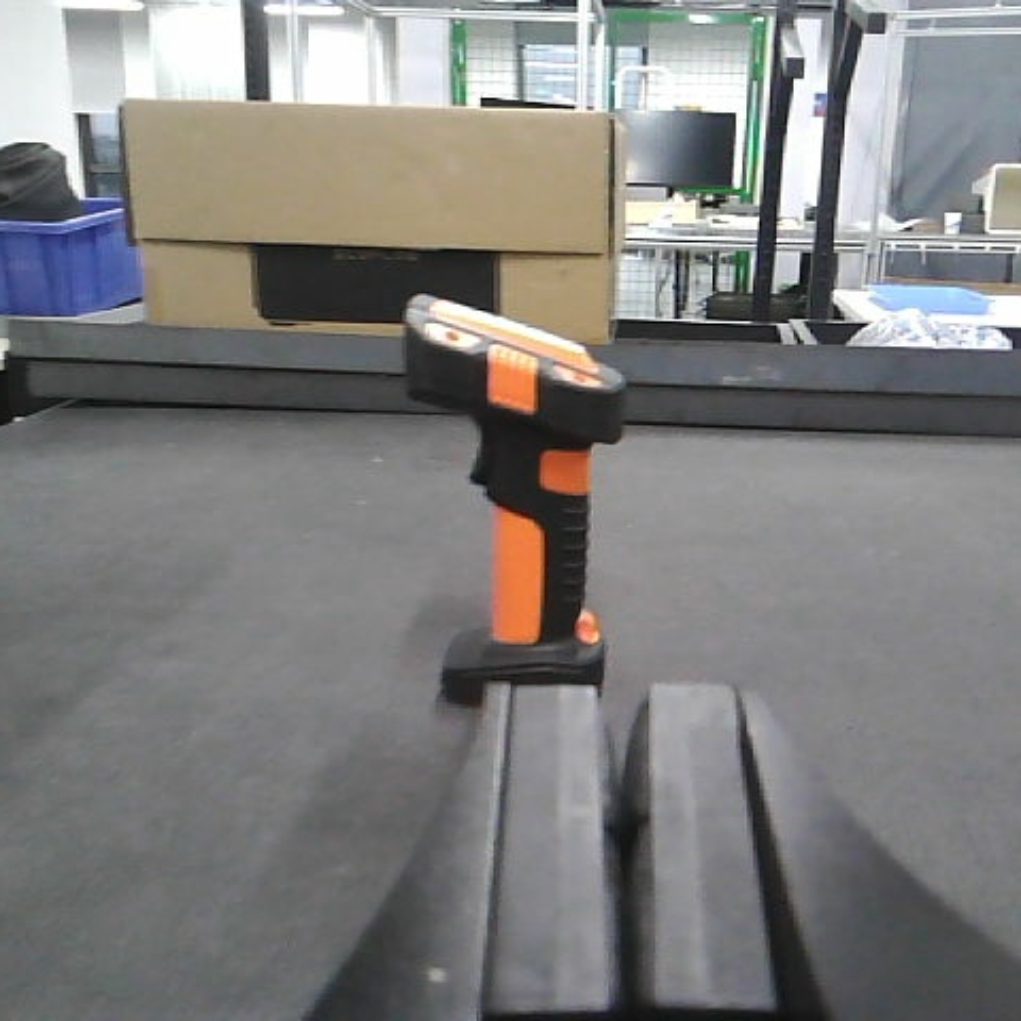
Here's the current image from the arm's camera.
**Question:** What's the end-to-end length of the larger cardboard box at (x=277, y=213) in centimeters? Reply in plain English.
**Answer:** Judging from the image, the larger cardboard box at (x=277, y=213) is about 48 cm long.

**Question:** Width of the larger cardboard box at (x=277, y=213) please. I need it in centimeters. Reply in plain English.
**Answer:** The width across the larger cardboard box at (x=277, y=213) works out to 21 cm.

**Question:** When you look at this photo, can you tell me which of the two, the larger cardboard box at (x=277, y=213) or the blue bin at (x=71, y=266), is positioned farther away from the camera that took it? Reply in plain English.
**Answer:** Given the larger cardboard box at (x=277, y=213) and the blue bin at (x=71, y=266), the farther one from the lens is the blue bin.

